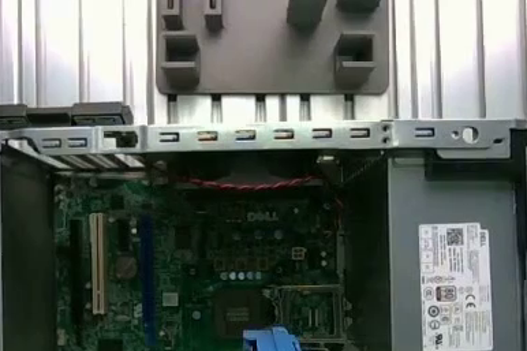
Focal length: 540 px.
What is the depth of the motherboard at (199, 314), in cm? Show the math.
True size ≈ 24.5 cm
Endpoints: (58, 314), (346, 314)
Size in pixels = 346 − 58 = 288 px
Depth = focal length × true size ÷ size in pixels = 540 × 24.5 ÷ 288 = 45.9 cm
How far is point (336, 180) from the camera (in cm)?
44.8
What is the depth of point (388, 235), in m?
0.327
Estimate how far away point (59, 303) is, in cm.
46.3
